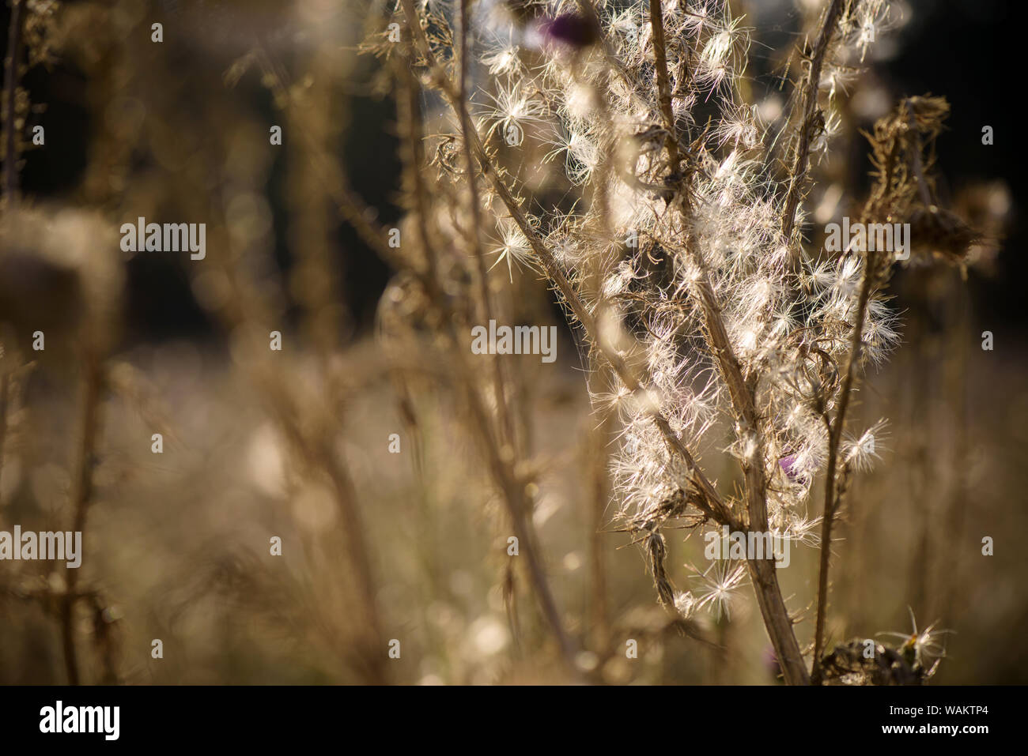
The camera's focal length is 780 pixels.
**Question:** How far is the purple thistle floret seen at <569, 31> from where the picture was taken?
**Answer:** 25.9 cm

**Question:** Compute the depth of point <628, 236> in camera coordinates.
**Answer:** 27.6 cm

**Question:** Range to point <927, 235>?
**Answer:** 24.2 cm

